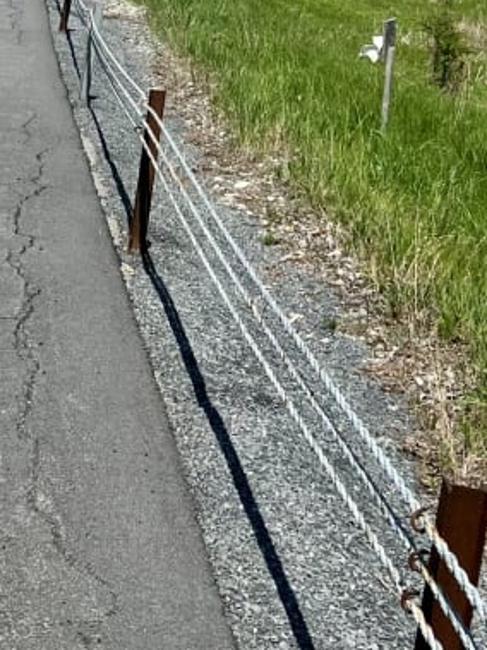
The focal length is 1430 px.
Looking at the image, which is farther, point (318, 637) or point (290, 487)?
point (290, 487)

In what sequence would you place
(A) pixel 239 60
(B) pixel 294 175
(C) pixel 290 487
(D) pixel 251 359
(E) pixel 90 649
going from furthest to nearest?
(A) pixel 239 60 > (B) pixel 294 175 > (D) pixel 251 359 > (C) pixel 290 487 > (E) pixel 90 649

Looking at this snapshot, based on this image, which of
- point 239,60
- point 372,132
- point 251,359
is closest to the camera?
point 251,359

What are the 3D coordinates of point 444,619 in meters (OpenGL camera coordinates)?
(0.42, -0.62, -3.16)

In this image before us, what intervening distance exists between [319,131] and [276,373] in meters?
5.00

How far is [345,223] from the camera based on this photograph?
28.3ft

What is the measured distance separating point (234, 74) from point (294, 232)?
16.6ft

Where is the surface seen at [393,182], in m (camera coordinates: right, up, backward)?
(1.02, 0.97, -9.78)

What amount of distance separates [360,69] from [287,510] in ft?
44.6

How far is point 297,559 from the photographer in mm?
4847

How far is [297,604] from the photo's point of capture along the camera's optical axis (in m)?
4.57

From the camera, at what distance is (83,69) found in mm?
14467

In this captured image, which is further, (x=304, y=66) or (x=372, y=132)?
(x=304, y=66)

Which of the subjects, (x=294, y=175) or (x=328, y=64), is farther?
(x=328, y=64)

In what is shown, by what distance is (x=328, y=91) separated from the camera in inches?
551

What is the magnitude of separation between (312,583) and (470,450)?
46.2 inches

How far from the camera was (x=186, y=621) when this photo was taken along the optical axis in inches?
175

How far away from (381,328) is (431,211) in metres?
2.01

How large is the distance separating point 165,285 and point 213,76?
622 centimetres

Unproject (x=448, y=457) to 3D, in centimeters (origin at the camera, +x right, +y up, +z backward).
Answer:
(77, -49, -553)

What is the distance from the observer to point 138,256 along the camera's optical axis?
824 centimetres

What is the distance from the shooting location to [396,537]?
5.05 meters

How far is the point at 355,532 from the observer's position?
5047 mm
